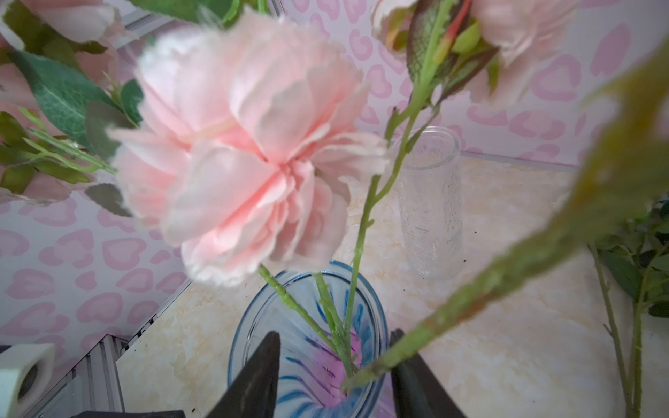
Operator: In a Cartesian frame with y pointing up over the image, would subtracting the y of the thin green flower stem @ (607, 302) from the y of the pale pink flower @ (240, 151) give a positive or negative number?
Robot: positive
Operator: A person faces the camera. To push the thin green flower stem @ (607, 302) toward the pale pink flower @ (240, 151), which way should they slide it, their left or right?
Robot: right
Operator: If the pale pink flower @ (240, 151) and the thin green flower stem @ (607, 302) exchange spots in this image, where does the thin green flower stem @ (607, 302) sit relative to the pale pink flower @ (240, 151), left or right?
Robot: left
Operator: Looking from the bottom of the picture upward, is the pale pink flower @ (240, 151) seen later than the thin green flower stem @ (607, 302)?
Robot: yes
